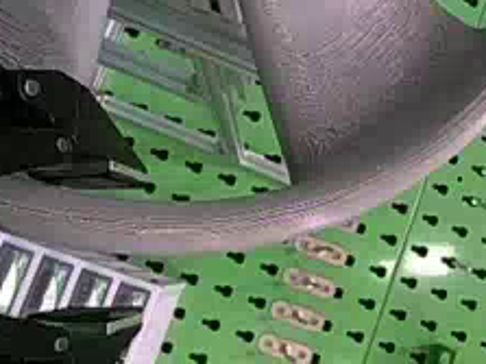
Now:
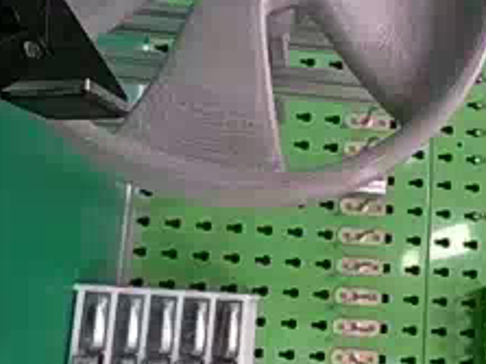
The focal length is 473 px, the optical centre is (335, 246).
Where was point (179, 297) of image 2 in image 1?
[76, 266]
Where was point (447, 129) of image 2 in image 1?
[452, 159]
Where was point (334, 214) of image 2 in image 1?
hidden
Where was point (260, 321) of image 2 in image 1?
[179, 312]
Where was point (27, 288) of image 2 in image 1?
out of view
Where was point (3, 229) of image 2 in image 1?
out of view
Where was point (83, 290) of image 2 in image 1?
out of view
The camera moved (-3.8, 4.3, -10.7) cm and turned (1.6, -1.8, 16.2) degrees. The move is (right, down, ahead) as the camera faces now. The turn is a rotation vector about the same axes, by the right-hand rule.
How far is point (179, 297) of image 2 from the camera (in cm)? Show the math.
Match in image 1: (76, 266)
Lens distortion: small
Corrected for the turn = (76, 266) rotated by (-1.6, 1.8, -16.2) degrees = (111, 347)
Shift in x = 111 - 179 = -68 px
Pixels from centre = 111 - 335 = -224 px
Depth = (focal length · move right - pixels from centre · move ahead) / shift = (473 · (-3.8) - (-224) · (-10.7)) / (-68) = (-1797.4 - 2396.8) / (-68) = -4194.2 / (-68) = 61.7 cm
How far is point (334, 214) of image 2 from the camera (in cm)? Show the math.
Match in image 1: hidden, so can't triangulate
Depth ≈ 79.3 cm
